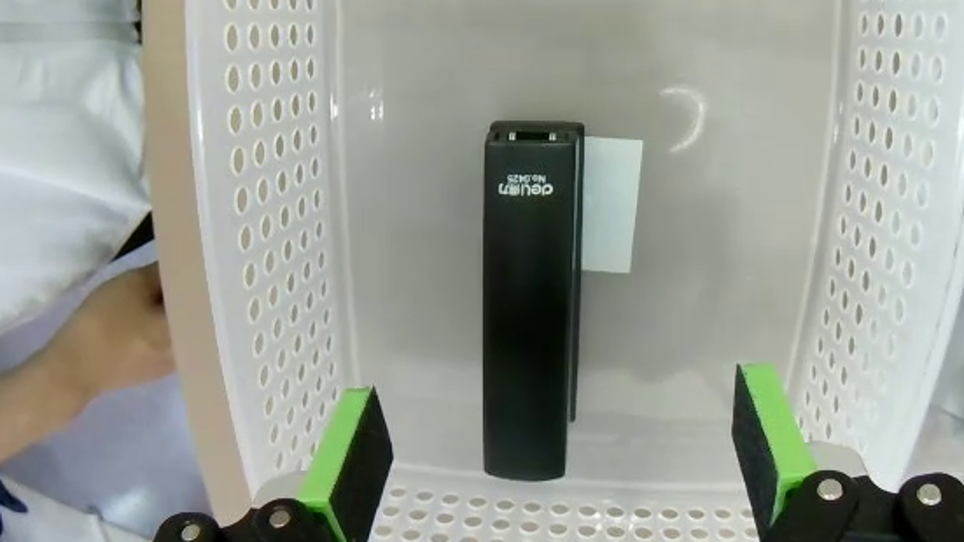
Q1. Width of the black stapler near (532, 299) please. Answer in a sentence.
A1. For the black stapler near (532, 299), the width is 3.0 cm.

Q2. Who is nearer to the camera, the small white label near (609, 205) or the black stapler near (532, 299)? Answer in a sentence.
A2. Between the black stapler near (532, 299) and the small white label near (609, 205), the nearer to the camera turns out to be the black stapler.

Q3. Give the true size of the black stapler near (532, 299) along its longest axis. Answer in a sentence.
A3. The estimated length of the black stapler near (532, 299) is 11.9 cm.

